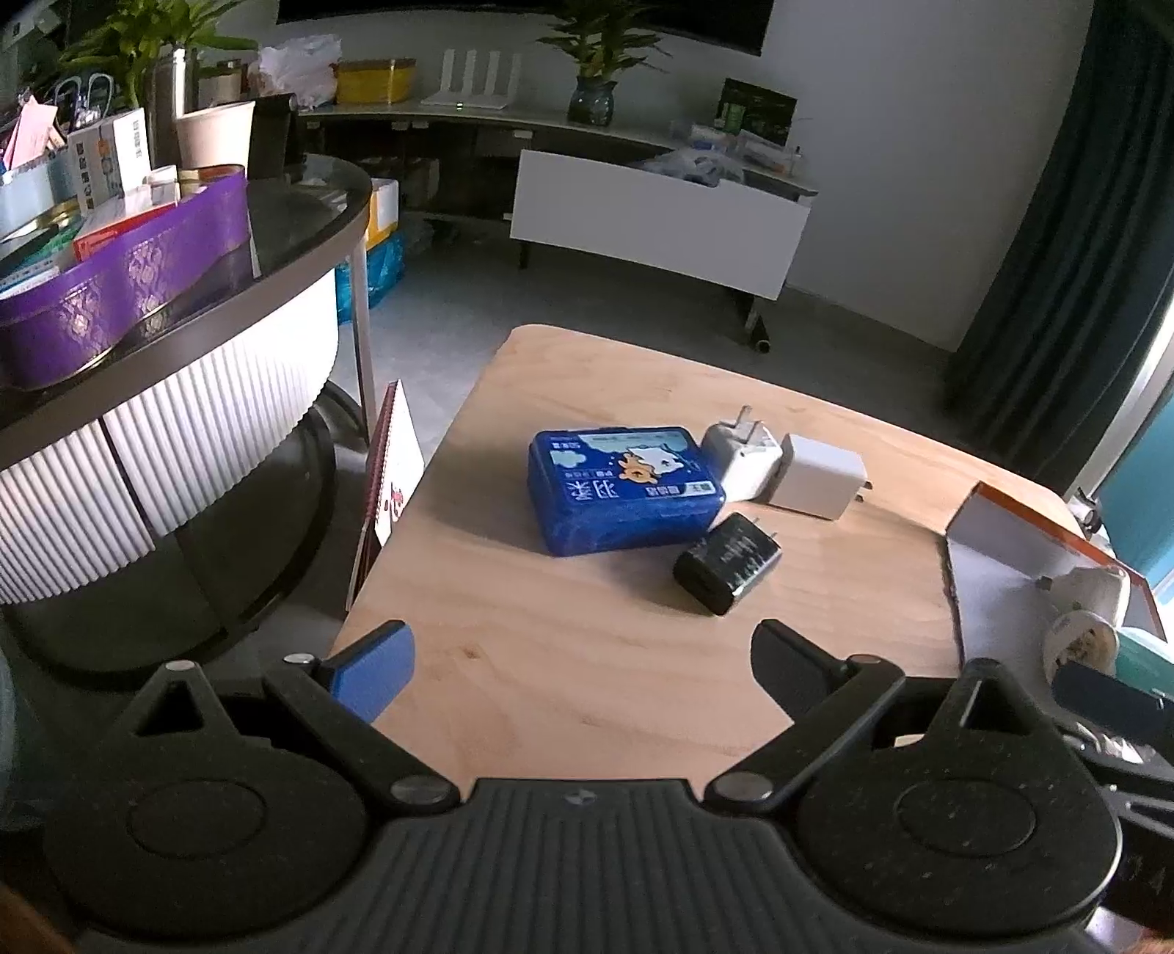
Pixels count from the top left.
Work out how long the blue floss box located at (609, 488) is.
~9.0 centimeters.
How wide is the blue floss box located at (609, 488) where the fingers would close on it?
~6.1 centimeters.
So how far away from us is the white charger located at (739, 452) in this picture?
~27.1 centimeters.
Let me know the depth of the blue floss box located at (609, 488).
~24.7 centimeters.
